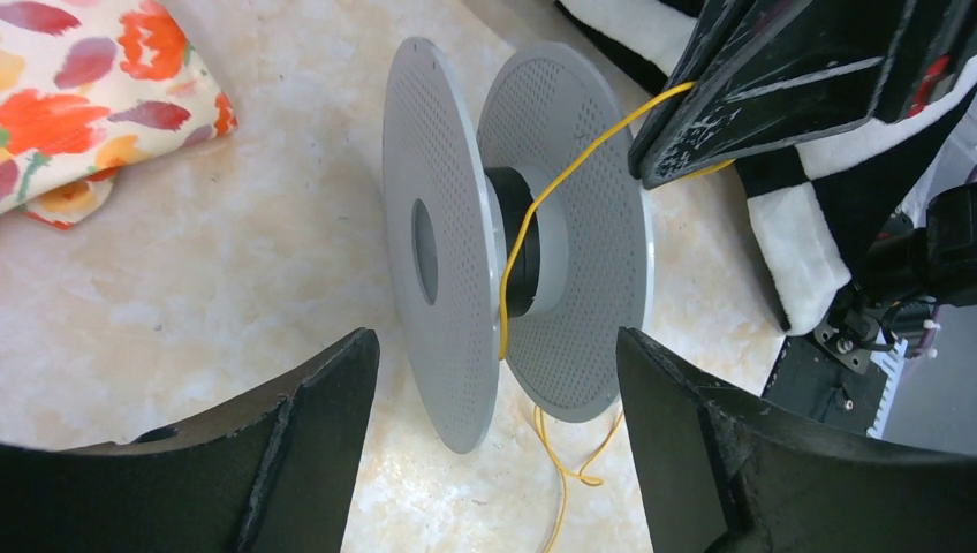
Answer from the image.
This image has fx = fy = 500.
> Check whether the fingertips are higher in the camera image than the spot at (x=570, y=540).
Yes.
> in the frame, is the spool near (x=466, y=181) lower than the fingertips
No.
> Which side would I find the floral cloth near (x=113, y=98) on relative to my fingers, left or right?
Left.
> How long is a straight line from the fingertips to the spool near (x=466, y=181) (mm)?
61 millimeters.
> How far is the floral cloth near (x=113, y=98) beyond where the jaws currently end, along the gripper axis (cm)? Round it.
16 centimeters.
